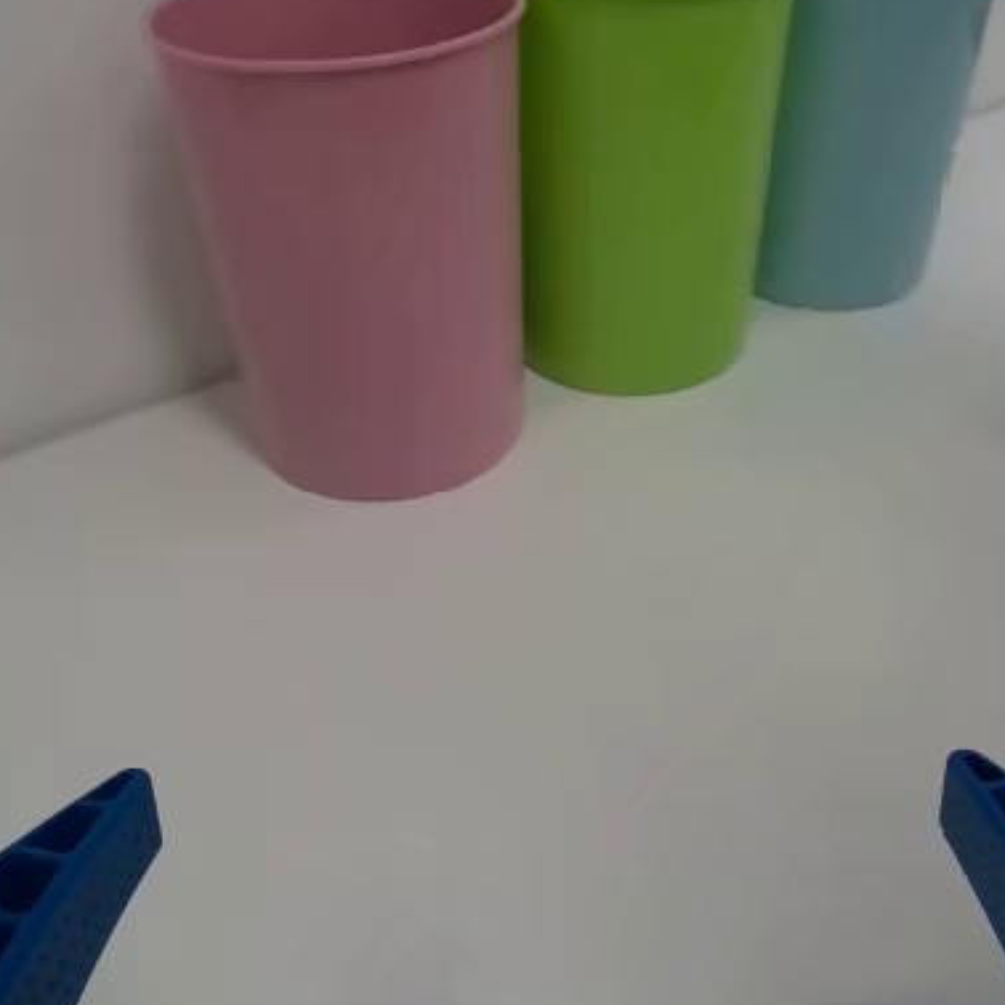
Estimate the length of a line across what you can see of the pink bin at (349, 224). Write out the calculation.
Actual size ≈ 14.5 cm
Edge pixels: (203, 232), (519, 232)
Size in the image = 519 - 203 = 316 px
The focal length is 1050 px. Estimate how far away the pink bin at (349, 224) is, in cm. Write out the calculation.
Distance from the camera = focal length × actual size / size in the image = 1050 × 14.5 / 316 = 48.2 cm
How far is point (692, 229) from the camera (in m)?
0.550
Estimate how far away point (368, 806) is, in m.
0.398
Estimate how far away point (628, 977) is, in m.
0.345
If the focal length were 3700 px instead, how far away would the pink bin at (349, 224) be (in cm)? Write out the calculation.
Distance from the camera = focal length × actual size / size in the image = 3700 × 14.5 / 316 = 169.8 cm
